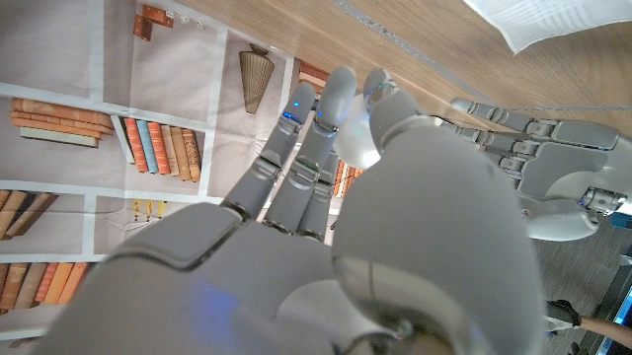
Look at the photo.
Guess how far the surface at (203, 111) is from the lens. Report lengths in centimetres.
48.0 cm from the camera.
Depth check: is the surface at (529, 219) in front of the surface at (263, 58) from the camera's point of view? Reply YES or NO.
YES
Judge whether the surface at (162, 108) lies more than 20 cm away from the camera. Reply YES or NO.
YES
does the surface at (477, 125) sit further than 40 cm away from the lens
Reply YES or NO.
YES
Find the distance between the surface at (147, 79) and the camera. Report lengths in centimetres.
I'd say 43.1 cm.
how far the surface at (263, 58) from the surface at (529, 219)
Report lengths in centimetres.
Close to 53.8 cm.
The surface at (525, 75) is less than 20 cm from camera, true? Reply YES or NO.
NO
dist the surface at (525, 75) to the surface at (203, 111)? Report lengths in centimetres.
Around 58.5 cm, point to point.
